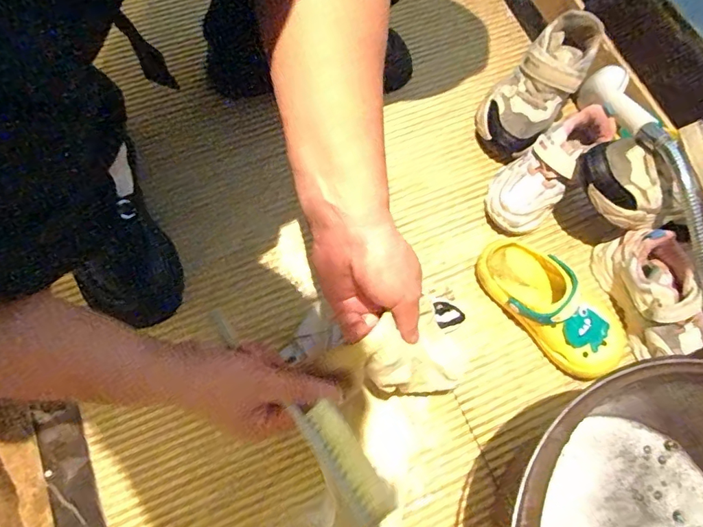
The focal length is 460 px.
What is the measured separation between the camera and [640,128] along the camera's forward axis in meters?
0.470

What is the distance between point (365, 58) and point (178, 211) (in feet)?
1.007

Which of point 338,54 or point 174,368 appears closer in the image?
point 338,54

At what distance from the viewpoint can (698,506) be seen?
398 mm

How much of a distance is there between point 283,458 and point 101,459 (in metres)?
0.175

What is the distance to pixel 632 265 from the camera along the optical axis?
1.529ft

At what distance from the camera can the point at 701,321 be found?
1.480ft

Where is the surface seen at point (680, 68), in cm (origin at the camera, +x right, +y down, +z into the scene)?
(42.0, -24.9, 57.3)

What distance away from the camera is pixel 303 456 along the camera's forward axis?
45.7 cm

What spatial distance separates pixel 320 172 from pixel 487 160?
1.117 feet

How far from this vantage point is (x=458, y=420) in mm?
476

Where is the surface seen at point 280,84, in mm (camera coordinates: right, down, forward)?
(-46, -118, 308)

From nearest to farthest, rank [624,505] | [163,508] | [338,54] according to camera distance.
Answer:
[338,54], [624,505], [163,508]

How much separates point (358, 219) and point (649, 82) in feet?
1.857

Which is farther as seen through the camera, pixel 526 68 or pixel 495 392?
pixel 526 68

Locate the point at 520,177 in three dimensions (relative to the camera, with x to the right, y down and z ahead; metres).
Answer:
(0.196, -0.100, 0.530)

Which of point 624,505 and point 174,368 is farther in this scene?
point 174,368

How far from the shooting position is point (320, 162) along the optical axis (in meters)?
0.310

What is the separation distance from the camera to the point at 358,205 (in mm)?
314

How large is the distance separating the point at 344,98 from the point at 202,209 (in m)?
0.283

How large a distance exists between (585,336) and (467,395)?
0.442 ft

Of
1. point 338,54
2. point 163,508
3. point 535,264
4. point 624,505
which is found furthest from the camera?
point 535,264

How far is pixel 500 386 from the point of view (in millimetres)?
488
